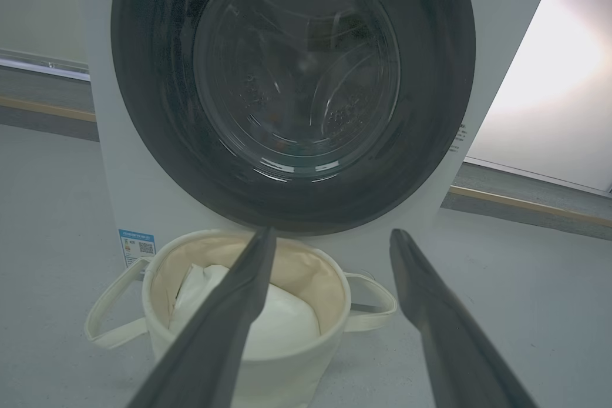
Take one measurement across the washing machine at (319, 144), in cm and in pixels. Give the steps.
Actual size ≈ 60.0 cm
Edge pixels: (101, 144), (470, 144)
Size in the image = 470 - 101 = 369 px
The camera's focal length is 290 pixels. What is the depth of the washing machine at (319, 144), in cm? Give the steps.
Depth = focal length × actual size / size in the image = 290 × 60.0 / 369 = 47.2 cm
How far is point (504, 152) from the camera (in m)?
1.543
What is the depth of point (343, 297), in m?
0.471
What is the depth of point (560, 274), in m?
1.052
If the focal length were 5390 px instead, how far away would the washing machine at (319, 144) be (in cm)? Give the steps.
Depth = focal length × actual size / size in the image = 5390 × 60.0 / 369 = 876.4 cm
